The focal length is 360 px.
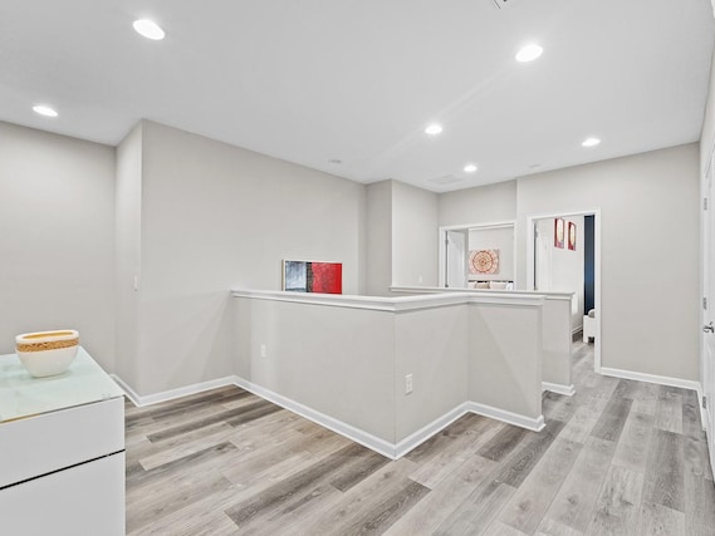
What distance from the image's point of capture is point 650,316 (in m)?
4.03

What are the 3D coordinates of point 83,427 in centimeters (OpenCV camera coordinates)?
(-100, 58, 134)

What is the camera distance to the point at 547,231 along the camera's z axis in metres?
6.21

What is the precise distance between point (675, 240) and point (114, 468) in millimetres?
5148

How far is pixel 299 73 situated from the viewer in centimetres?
257

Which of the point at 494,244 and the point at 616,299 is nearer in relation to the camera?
the point at 616,299

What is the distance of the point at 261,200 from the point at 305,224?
708 mm

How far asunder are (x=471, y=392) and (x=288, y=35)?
2.99 metres

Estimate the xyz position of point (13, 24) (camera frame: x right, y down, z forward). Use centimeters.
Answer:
(-197, -140, 209)

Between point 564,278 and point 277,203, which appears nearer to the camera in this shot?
point 277,203

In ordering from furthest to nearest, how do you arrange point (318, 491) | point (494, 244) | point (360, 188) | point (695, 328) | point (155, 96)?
point (494, 244) → point (360, 188) → point (695, 328) → point (155, 96) → point (318, 491)

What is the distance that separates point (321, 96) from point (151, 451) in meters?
2.90

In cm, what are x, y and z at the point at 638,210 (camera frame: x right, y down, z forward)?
(324, -67, 411)

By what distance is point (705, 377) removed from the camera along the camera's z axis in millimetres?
2760

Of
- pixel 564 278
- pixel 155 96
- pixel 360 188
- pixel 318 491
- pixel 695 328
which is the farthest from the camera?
pixel 564 278

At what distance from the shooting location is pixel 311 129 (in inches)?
142

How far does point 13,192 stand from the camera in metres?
3.46

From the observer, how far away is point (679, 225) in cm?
386

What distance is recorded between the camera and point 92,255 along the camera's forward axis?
3.90 metres

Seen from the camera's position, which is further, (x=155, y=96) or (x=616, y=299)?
(x=616, y=299)

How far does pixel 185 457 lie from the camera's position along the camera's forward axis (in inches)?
94.9

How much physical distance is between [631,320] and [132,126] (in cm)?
573

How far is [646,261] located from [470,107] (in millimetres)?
2827
